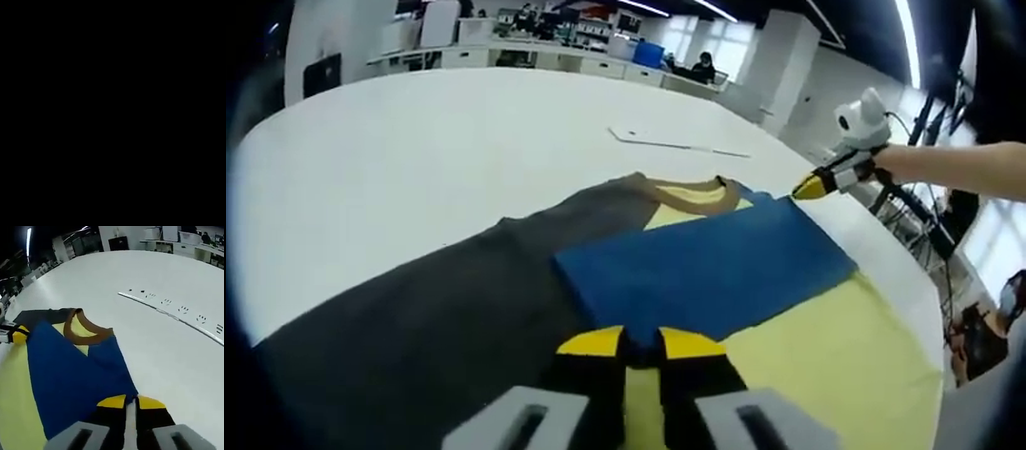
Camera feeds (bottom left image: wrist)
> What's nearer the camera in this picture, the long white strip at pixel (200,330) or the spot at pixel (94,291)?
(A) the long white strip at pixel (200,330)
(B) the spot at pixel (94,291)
A
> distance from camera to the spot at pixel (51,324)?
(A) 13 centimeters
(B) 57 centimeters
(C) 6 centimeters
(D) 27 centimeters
D
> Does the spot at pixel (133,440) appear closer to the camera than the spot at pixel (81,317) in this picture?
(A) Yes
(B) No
A
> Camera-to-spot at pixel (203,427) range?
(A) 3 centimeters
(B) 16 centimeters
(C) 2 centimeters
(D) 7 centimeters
D
